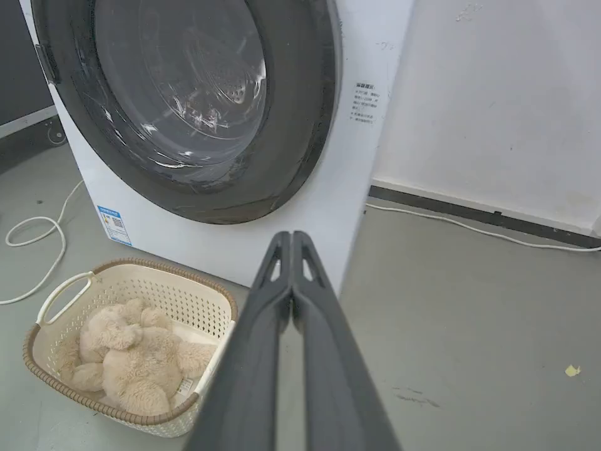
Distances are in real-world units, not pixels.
What is the distance between the spot at <107, 381> and the spot at <474, 30>, measured point to point?
Estimated: 104.1 centimetres.
How much further from the camera does the spot at <442, 210> appear to be than the spot at <355, 108>?
The spot at <442, 210> sits 63.4 centimetres further back.
Where along the depth axis is the scuffed white wall at <511, 94>, counting from the camera?
78.3 centimetres.
Estimate the camera's range to the spot at <107, 381>.
Its depth is about 47.0 centimetres.
